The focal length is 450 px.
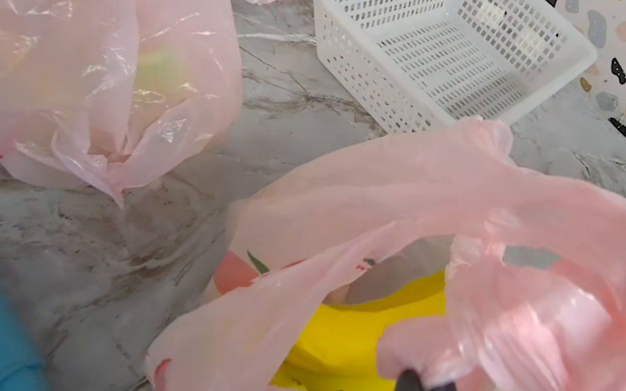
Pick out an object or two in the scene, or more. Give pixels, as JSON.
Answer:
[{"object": "bag", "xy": [592, 310]}]

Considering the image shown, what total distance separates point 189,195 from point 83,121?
0.389 ft

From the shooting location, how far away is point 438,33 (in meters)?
0.622

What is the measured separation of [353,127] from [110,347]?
272 millimetres

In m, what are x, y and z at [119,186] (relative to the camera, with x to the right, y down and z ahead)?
(-0.113, -0.008, 0.319)

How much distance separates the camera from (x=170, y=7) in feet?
1.033

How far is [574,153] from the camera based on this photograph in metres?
0.560

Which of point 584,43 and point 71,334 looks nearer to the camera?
point 71,334

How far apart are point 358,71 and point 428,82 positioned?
133 mm

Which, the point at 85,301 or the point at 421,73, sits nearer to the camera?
the point at 85,301

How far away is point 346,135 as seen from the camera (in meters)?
0.480

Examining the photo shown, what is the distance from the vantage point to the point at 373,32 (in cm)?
57.3

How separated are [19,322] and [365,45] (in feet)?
0.981

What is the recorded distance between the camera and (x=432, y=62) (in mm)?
581

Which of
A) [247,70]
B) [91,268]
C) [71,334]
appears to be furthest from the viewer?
[247,70]

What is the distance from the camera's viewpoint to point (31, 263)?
1.180ft

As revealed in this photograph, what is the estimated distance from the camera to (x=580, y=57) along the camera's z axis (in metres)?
0.529

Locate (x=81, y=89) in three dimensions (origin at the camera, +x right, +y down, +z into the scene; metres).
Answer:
(-0.125, -0.059, 0.290)
